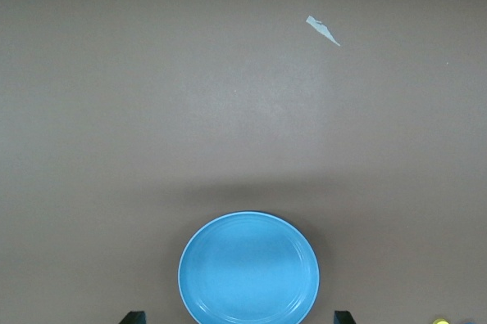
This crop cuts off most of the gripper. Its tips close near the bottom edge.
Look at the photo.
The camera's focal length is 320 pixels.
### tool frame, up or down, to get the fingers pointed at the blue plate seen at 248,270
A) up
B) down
B

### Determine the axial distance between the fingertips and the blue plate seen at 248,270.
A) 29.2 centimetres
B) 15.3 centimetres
A

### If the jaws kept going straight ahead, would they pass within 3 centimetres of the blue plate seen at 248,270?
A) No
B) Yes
A

